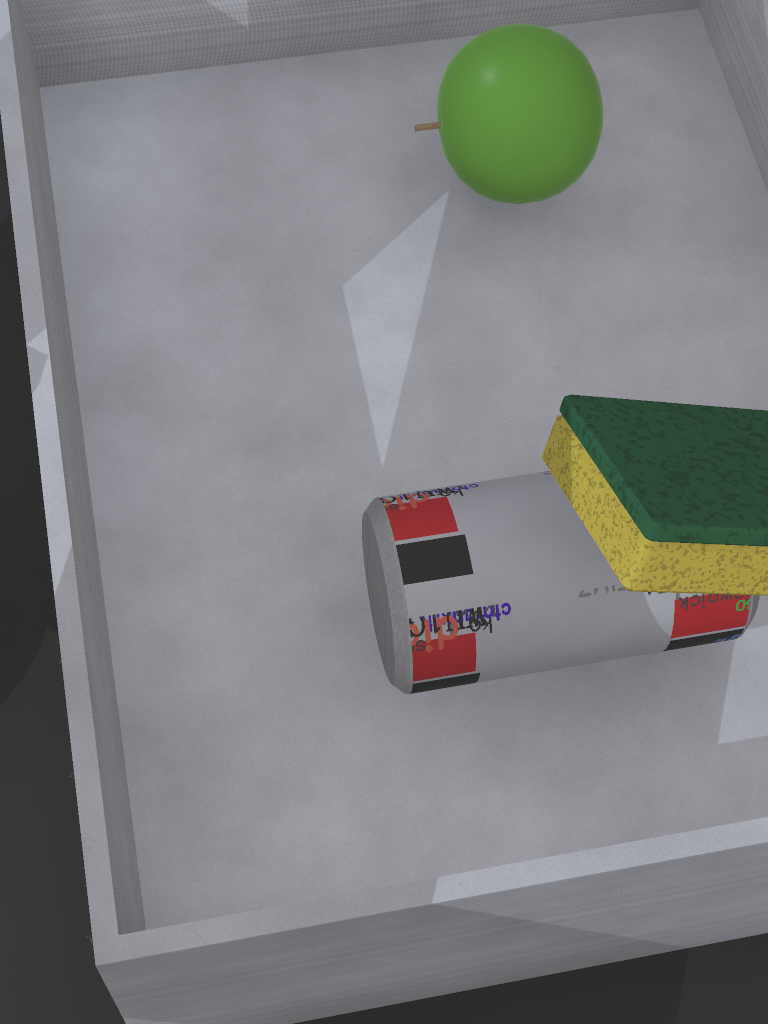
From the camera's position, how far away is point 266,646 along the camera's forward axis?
57.5cm

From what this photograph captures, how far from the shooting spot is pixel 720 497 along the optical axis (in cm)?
47.4

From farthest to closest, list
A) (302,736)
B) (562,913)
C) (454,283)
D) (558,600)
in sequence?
(454,283), (302,736), (558,600), (562,913)

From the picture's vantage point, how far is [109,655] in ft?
1.837

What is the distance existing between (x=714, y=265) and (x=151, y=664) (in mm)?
275

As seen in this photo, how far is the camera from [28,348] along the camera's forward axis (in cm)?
49.0

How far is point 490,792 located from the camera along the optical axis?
0.553 metres

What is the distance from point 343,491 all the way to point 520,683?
3.82 inches

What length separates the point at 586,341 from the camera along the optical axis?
639 millimetres

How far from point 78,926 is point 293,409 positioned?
20.4cm

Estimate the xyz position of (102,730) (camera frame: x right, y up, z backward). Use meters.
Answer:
(-0.080, -0.062, -0.467)

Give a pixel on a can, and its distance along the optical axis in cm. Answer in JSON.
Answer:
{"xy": [513, 588], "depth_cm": 52.1}

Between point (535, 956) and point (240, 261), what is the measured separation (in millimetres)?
297

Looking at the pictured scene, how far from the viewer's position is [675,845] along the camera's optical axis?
42.6 cm

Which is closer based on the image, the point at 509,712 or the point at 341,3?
the point at 509,712

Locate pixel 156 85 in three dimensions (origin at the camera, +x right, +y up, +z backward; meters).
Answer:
(-0.095, 0.179, -0.692)

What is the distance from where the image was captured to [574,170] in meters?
0.634

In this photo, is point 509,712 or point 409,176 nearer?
point 509,712
